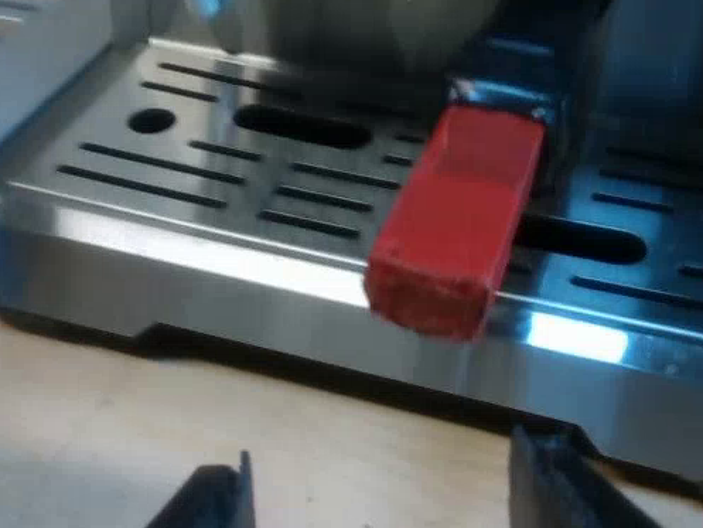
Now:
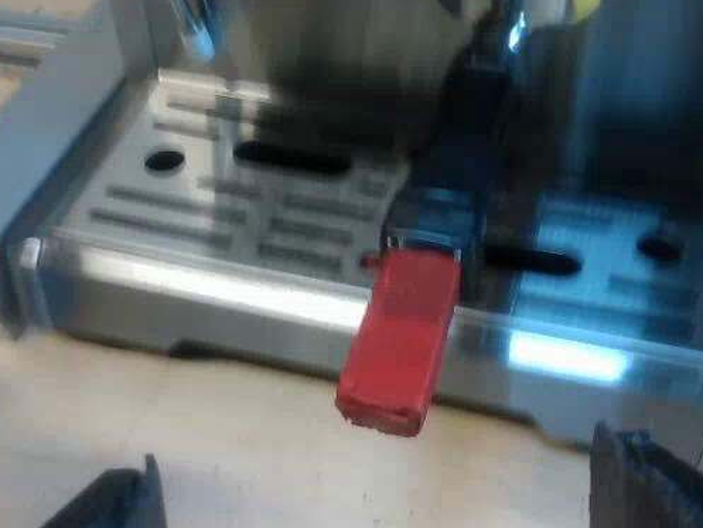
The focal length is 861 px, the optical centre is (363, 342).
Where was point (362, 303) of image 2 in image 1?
hidden
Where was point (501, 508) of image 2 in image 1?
out of view
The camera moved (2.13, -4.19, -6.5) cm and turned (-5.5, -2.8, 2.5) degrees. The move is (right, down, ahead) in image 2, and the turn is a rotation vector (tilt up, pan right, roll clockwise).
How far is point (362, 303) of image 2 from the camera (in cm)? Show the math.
Match in image 1: hidden, so can't triangulate
Estimated depth ≈ 35.4 cm
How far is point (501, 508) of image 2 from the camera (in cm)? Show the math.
Match in image 1: out of view, so can't triangulate
Estimated depth ≈ 35.5 cm
